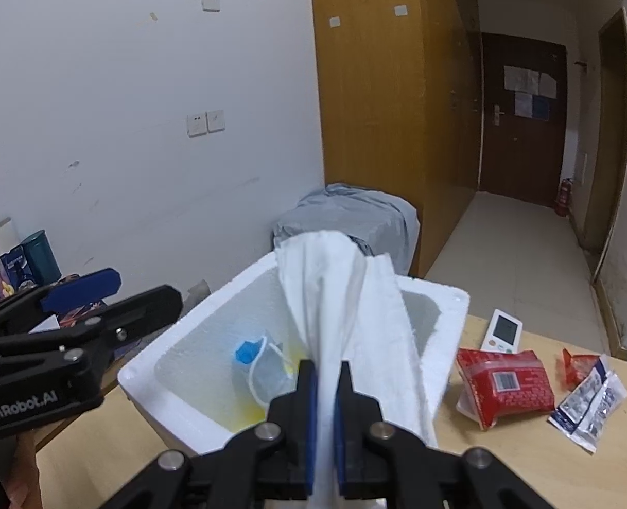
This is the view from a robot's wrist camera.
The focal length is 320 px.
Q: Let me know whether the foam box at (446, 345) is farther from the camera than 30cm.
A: No.
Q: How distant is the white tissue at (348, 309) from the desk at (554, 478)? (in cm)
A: Approx. 29.7cm.
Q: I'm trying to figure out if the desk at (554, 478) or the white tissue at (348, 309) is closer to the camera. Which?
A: The white tissue.
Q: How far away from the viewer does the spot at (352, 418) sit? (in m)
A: Approx. 0.082m.
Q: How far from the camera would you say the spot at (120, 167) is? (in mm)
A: Approx. 853mm.
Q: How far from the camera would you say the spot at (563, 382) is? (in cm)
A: Approx. 27.7cm.
